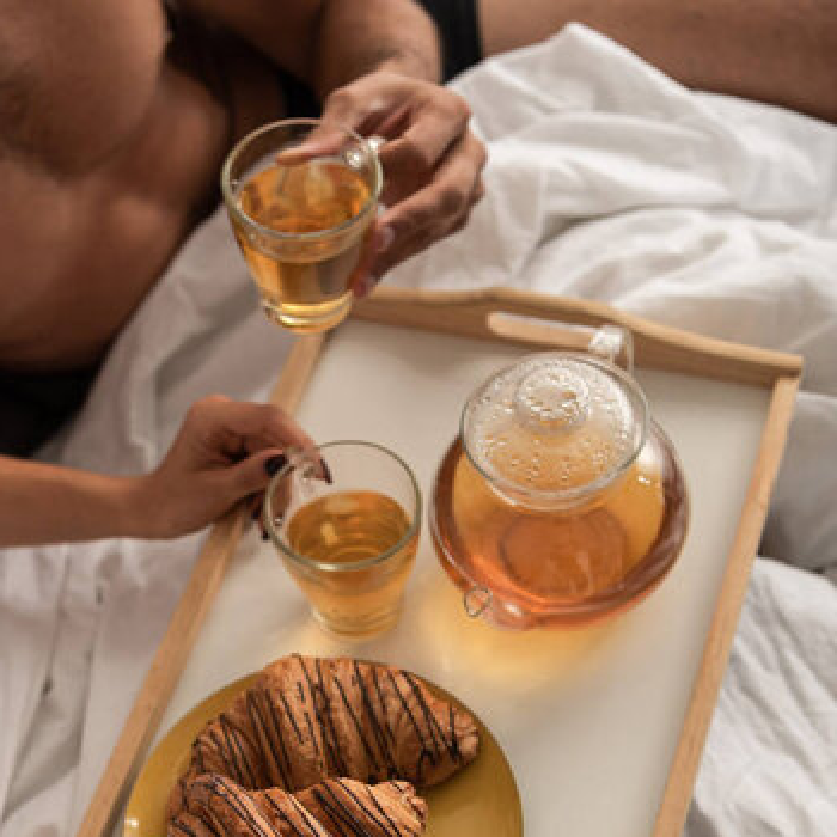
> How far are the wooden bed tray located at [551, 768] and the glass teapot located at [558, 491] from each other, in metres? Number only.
0.15
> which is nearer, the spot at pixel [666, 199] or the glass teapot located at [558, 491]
glass teapot located at [558, 491]
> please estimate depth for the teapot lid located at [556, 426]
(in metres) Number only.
1.09
